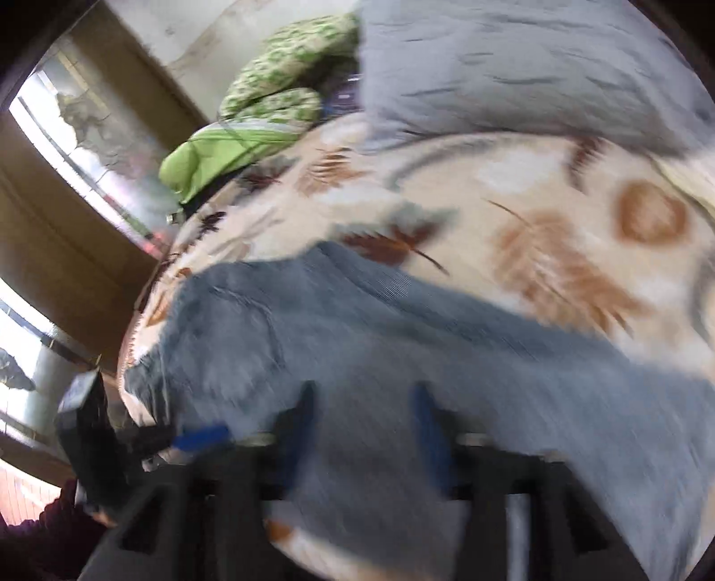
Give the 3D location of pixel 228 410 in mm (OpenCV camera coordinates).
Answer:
(-125, 88, 224)

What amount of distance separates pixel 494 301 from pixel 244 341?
23.6 centimetres

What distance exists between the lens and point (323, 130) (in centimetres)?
50.3

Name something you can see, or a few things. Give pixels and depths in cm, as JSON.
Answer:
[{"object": "pants", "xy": [402, 358], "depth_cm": 19.5}]

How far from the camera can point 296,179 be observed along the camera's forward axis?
46.1cm

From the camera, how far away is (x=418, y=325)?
205 millimetres

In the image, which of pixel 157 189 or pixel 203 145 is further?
pixel 157 189

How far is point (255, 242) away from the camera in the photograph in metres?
0.399

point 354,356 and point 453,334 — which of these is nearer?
point 453,334

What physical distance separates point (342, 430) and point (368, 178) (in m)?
0.343

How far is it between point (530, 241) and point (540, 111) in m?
0.222

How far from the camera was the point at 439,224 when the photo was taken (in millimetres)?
277

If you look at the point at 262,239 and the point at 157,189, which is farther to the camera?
the point at 157,189

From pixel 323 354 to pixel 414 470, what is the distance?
0.385ft

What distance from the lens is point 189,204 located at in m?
0.577

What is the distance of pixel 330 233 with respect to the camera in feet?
1.102

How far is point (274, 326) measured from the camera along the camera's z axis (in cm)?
25.8

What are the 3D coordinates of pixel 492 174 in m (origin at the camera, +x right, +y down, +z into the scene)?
(0.163, -0.176, 0.283)
